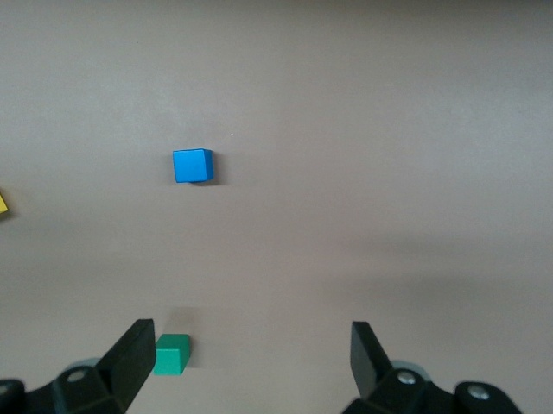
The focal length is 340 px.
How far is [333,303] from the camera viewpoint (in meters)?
0.58

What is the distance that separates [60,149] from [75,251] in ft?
0.58

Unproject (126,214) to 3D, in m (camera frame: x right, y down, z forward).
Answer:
(-0.261, 0.010, 0.572)

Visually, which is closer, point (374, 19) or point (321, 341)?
point (374, 19)

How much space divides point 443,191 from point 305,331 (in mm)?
339

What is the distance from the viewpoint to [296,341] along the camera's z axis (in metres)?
0.60

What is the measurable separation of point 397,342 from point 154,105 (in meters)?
0.58

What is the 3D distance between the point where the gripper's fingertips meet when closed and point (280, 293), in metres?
0.43

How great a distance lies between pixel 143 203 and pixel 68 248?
16.1 cm

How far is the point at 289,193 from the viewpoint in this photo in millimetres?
559

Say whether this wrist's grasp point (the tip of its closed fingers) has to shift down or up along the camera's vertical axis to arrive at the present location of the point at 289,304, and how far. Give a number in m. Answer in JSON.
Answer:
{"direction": "down", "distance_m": 0.109}

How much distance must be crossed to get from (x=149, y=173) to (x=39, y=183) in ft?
0.63

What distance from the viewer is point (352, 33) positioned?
52.1 centimetres

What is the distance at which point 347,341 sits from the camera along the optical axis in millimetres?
596

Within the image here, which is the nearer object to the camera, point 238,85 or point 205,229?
point 238,85

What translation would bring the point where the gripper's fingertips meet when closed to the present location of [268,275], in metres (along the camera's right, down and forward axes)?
(-0.007, 0.057, 0.417)

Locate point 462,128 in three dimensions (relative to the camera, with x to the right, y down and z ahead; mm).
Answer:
(298, -129, 538)

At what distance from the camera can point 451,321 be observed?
0.58 metres

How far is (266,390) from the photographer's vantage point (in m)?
0.61

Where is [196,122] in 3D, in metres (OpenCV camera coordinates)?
(-0.134, -0.141, 0.546)

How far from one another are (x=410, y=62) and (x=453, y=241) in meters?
0.30

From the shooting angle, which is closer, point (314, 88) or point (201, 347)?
point (314, 88)

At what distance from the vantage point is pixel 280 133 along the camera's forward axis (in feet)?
1.79

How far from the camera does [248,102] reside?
540 millimetres

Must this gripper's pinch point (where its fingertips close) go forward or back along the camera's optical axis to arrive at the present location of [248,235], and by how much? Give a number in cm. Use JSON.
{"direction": "forward", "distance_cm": 40.8}
